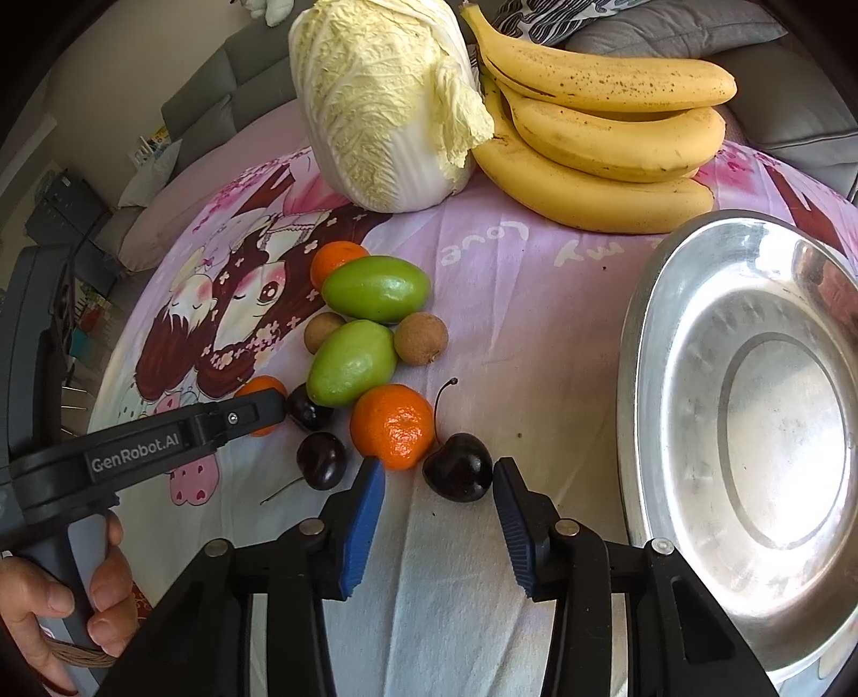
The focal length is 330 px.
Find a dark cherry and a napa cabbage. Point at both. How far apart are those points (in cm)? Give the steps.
Dark cherry: pixel (459, 475), depth: about 12.1 cm
Napa cabbage: pixel (386, 108), depth: about 12.3 cm
Gap in the image plane: about 17.5 cm
Depth gap = 12.3 - 12.1 = 0.2 cm
Straight-line distance = sqrt(gap in the image plane^2 + depth gap^2) = sqrt(17.5^2 + 0.2^2) = 17.5 cm
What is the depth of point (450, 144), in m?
0.134
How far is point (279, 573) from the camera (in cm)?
5.7
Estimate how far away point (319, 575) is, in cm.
6.1
